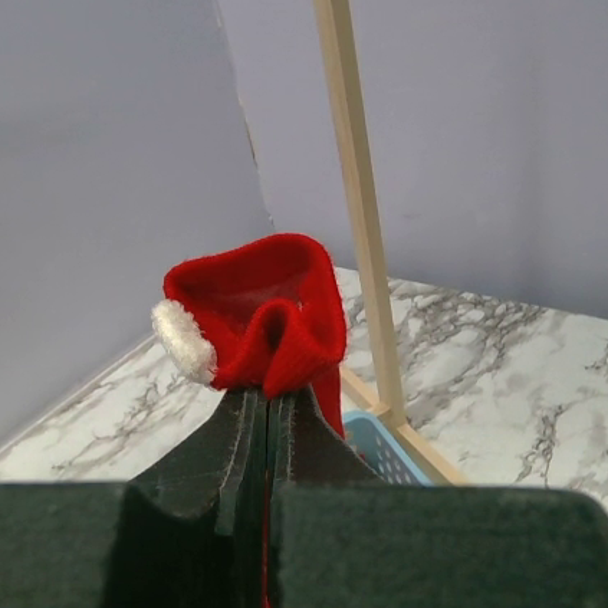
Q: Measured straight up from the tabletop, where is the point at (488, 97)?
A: 9.0in
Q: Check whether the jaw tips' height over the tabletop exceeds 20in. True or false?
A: false
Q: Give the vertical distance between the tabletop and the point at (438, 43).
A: 11.4in
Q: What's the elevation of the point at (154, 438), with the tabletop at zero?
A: 0.0in
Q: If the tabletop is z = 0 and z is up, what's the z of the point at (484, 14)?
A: 12.3in
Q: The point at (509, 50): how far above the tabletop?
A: 10.8in
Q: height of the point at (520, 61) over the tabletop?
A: 10.4in
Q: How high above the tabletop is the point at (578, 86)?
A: 9.4in
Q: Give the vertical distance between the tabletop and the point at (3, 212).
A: 9.2in
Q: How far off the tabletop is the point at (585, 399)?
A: 0.0in
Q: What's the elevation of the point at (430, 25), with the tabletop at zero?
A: 12.1in
